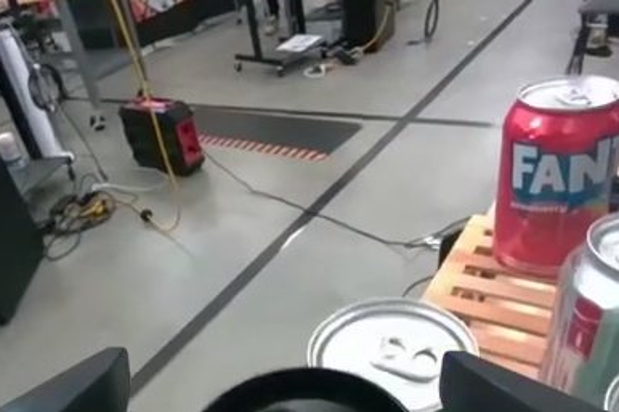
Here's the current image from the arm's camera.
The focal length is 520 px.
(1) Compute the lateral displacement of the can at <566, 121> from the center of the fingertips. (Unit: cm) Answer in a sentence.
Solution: For the fingers to line up with the can at <566, 121>, the hand should shift 17.3 centimeters right.
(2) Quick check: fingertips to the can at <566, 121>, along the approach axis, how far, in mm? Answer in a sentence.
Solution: The fingertips would come level with the can at <566, 121> after a forward move of 205 millimeters.
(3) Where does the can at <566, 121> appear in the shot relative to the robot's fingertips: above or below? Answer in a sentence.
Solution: In the shot, the can at <566, 121> is above the robot's fingertips.
